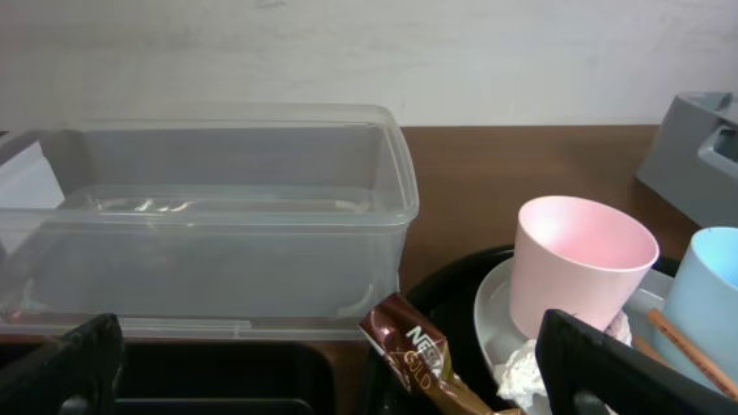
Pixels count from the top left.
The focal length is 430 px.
Q1. If the light-blue cup at <707, 308> drifted to the left in the image, would it gain clearance from the pink cup at <585, 248>?
A1. no

Q2. To slide the light-blue cup at <707, 308> to the nearest side edge of the photo, which way should it move, right or left?
A2. right

